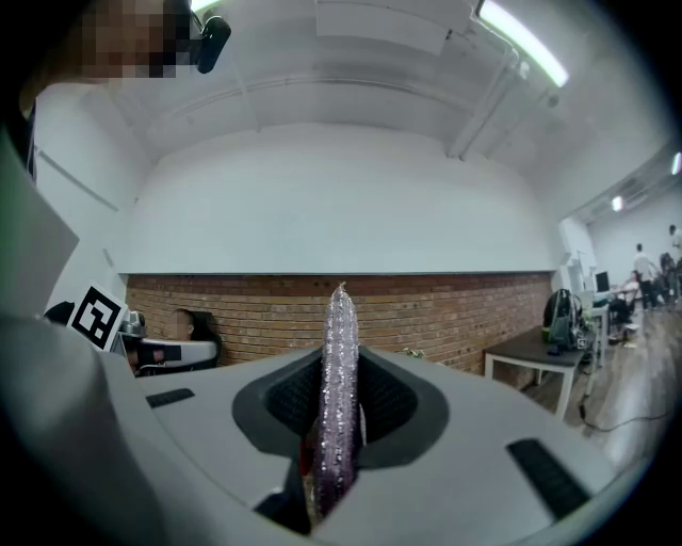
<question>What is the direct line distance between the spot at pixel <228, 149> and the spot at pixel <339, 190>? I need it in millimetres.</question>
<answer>Straight-line distance, the spot at pixel <228, 149> to the spot at pixel <339, 190>: 1337 mm.</answer>
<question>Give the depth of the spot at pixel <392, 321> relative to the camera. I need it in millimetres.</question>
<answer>From the viewpoint of this photo, the spot at pixel <392, 321> is 1079 mm away.</answer>
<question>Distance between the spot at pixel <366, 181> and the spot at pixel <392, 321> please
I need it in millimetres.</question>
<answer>A straight line from the spot at pixel <366, 181> to the spot at pixel <392, 321> would be 1095 mm long.</answer>
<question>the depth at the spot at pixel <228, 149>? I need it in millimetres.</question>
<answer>From the viewpoint of this photo, the spot at pixel <228, 149> is 1246 mm away.</answer>
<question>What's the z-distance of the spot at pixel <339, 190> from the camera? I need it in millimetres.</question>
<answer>The spot at pixel <339, 190> appears at a camera distance of 1166 mm.</answer>
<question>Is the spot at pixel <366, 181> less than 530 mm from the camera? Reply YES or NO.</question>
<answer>NO</answer>
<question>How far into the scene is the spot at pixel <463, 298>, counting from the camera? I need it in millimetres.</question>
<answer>From the lens, the spot at pixel <463, 298> is about 1153 mm away.</answer>
